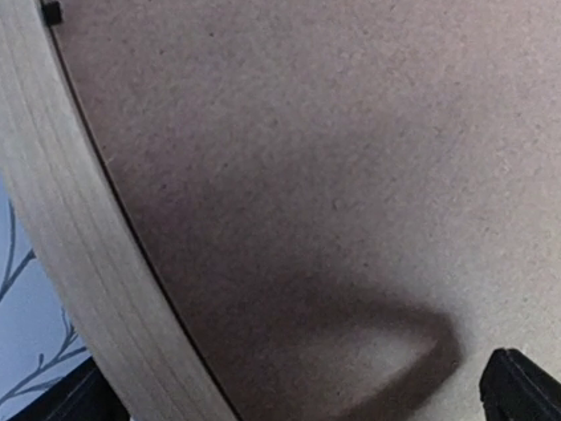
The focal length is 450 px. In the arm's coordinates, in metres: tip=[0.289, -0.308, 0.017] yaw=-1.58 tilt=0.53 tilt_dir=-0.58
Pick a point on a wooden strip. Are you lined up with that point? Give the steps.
Wooden strip: pixel (85, 243)
Where the gripper would land: (307, 379)
Error right in the image ≈ -0.042 m
Error up in the image ≈ 0.037 m
Image right, in the arm's axes = (cos(yaw), sin(yaw)) = (cos(-1.58), sin(-1.58)) = (-0.009, -1.000)
Image up, in the arm's axes = (-sin(yaw), cos(yaw)) = (1.000, -0.009)
Move = error right * image right + error up * image up = -0.042 * (-0.009, -1.000) + 0.037 * (1.000, -0.009) = (0.037, 0.042) m
Target = tip + move = (0.289, -0.308) + (0.037, 0.042) = (0.326, -0.266) m
Distance to move = sqrt(0.037^2 + 0.042^2) = 0.056 m
Lined up (within 0.02 m)? 0.056 >= 0.02, so no
